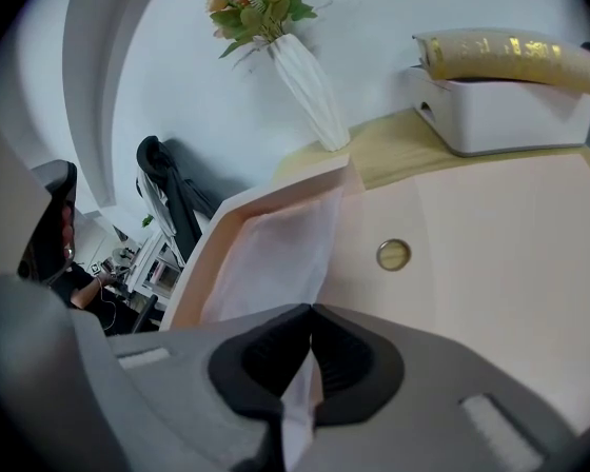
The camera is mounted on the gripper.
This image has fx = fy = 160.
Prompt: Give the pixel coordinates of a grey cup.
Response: Can't see any grey cup

Prompt: Could you estimate how far the brass snap button is from the camera? (Unit: cm) Just the number.
Response: 12.3

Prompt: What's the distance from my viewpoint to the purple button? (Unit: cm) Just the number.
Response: Not in view

Prompt: Depth check: which is nearer the camera, the surface at (434,214) or the surface at (368,162)?
Response: surface at (434,214)

